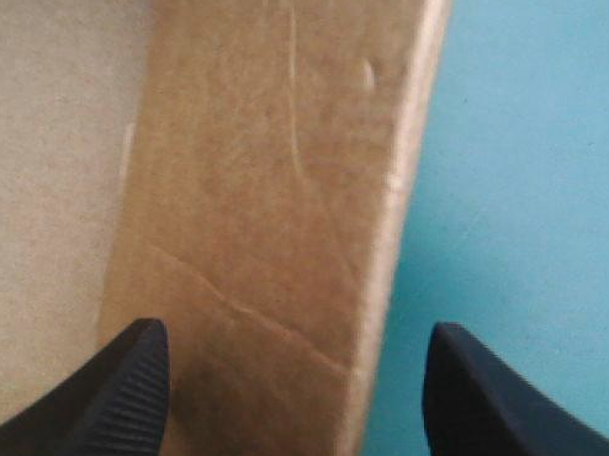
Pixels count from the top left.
In this image, the depth of pixel (587, 317) is roughly 18.5 cm.
In this image, the depth of pixel (527, 275) is roughly 18.6 cm.
The z-distance from the camera to pixel (49, 19) is 19.1 cm.
The range from the camera to pixel (550, 256) is 18.5 cm.
Pixel (10, 260) lies at roughly 19.8 cm from the camera.
Looking at pixel (581, 287) and pixel (255, 422), the one further back is pixel (581, 287).
